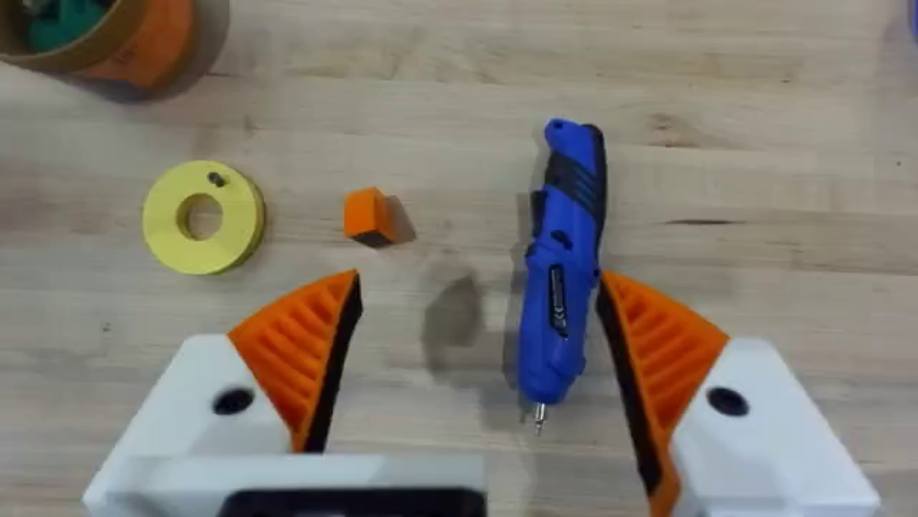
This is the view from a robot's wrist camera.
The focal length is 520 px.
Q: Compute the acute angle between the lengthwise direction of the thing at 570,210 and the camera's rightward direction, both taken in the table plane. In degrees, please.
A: 83
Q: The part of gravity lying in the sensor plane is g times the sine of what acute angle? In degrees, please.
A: 4
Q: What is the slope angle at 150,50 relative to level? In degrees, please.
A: 84
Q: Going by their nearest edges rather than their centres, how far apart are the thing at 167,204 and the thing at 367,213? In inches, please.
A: 3.4
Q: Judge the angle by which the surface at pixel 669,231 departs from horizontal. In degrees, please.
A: 0
